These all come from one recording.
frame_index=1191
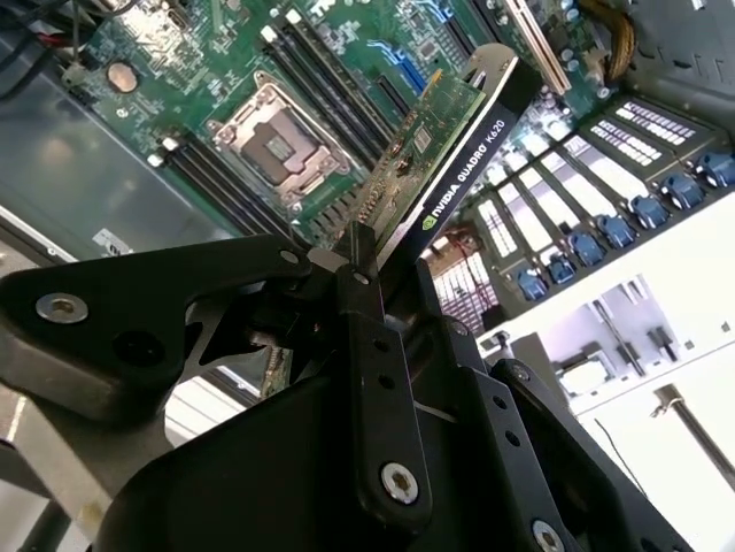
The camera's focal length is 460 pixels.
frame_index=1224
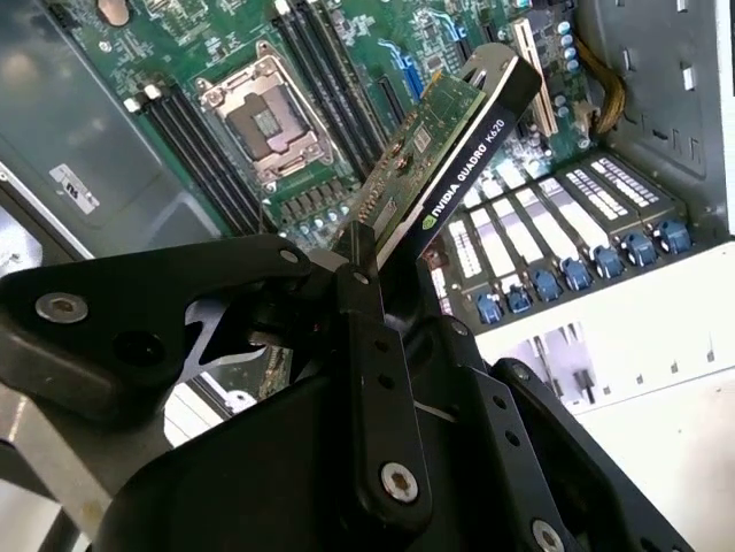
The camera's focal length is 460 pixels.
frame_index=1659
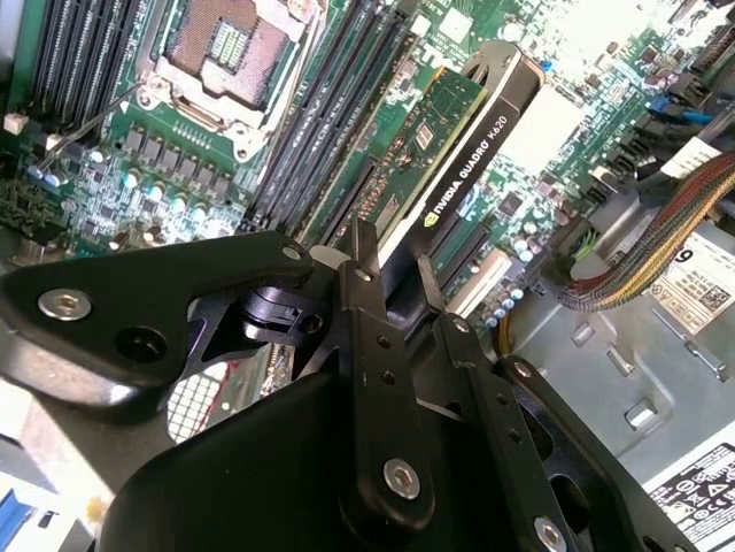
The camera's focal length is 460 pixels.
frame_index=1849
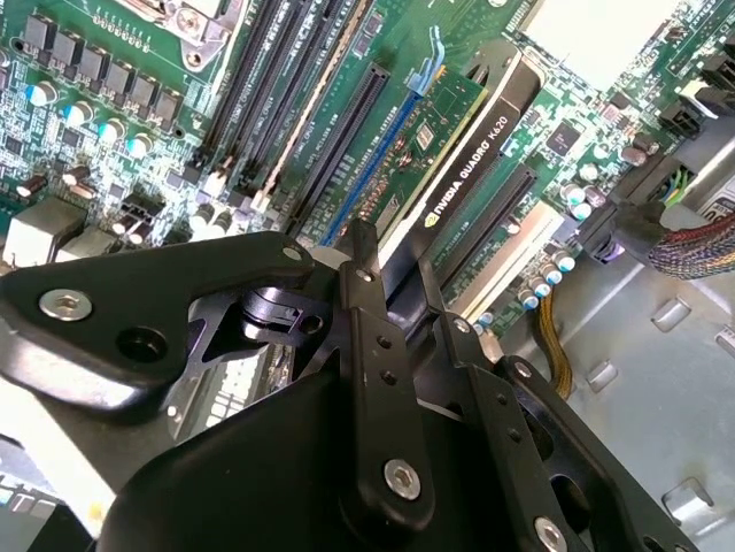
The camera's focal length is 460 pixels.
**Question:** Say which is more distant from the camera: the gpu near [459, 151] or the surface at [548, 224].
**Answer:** The surface at [548, 224].

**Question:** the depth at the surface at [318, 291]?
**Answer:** 4.4 inches.

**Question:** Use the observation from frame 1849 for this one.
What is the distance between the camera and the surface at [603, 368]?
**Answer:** 7.9 inches.

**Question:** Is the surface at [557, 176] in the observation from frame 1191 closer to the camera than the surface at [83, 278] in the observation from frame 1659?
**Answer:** Nope.

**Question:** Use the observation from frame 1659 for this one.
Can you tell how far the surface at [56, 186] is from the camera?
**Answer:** 10.4 inches.

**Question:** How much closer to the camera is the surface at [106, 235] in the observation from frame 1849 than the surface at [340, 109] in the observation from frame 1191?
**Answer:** 5.1 inches.

